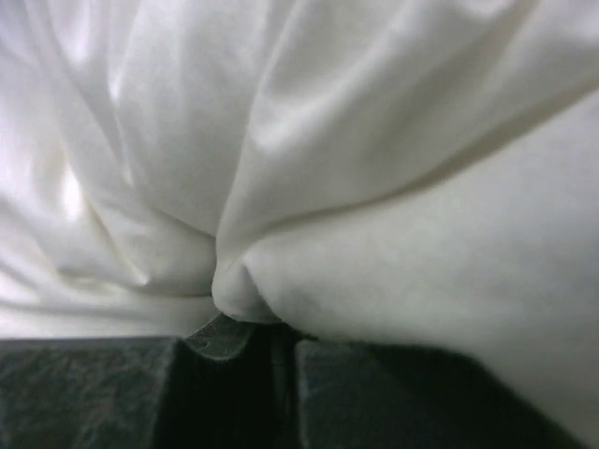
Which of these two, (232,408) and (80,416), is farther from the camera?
(232,408)

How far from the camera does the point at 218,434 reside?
0.150ft

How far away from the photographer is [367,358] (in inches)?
1.32

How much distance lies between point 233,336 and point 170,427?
5.0cm

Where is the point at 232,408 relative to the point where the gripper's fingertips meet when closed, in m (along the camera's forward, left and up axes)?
(-0.096, 0.003, -0.008)

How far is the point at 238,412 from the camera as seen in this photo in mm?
56

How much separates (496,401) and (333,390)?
0.046 feet

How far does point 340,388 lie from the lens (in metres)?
0.032

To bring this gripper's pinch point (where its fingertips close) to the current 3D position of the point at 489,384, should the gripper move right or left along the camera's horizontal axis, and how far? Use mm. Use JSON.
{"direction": "right", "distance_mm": 24}

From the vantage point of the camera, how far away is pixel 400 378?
0.033 meters

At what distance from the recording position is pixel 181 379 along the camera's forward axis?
1.28 inches

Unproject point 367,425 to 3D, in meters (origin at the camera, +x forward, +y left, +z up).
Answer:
(0.030, -0.005, -0.016)

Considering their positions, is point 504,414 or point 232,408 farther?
point 232,408

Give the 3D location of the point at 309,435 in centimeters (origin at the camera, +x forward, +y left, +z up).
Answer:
(3.0, -0.1, -1.7)

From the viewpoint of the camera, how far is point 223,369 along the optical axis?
4.3cm

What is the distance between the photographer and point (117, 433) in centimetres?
3.0

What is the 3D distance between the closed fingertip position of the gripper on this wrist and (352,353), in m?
0.116

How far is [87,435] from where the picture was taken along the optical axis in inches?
1.16

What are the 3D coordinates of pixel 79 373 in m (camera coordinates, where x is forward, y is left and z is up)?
(0.032, 0.020, -0.013)

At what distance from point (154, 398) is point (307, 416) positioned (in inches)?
0.51
